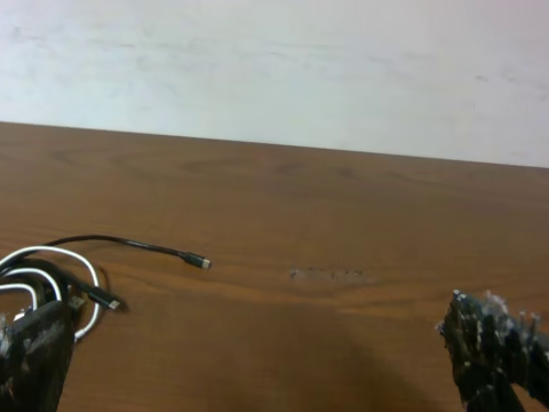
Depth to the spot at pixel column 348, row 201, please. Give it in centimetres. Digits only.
48.2
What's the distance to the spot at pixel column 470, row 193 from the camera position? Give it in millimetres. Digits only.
530
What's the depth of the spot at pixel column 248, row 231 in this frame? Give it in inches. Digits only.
16.1
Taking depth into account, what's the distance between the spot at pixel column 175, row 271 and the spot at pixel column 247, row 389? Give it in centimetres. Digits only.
13.4
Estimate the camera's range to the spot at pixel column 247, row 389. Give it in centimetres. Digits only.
25.5
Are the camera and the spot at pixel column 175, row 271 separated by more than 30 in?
Nope
